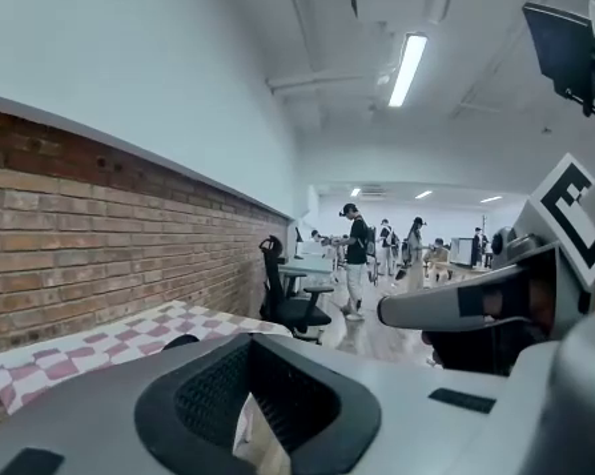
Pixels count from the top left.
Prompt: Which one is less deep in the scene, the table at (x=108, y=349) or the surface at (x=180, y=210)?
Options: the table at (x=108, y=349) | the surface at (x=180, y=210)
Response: the table at (x=108, y=349)

